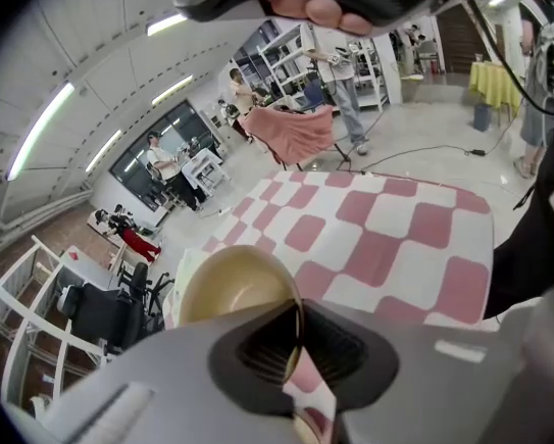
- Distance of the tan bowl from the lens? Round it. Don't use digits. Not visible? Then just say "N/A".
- Fourteen centimetres.
